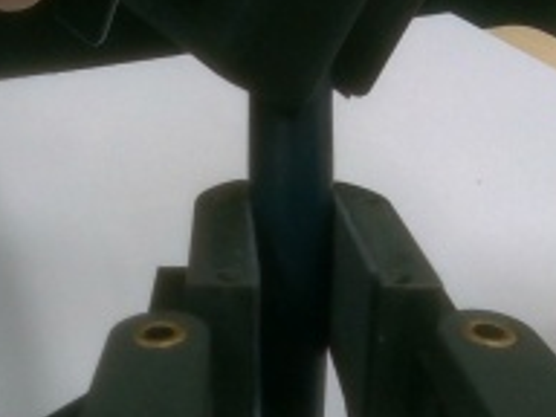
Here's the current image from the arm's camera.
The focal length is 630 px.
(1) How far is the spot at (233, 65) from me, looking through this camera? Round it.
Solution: 8 centimeters.
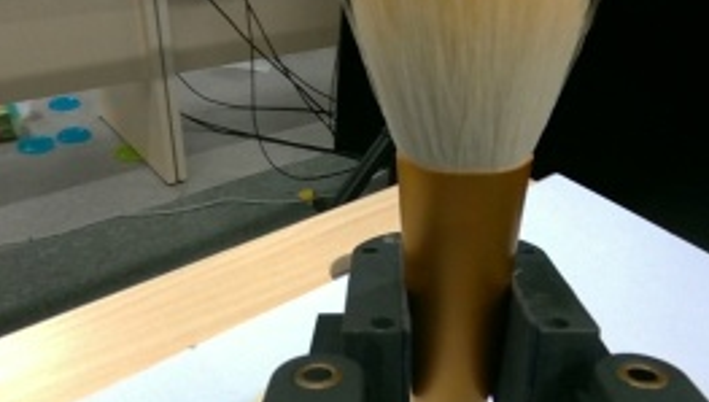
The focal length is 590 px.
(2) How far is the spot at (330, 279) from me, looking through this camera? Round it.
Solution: 46 centimeters.
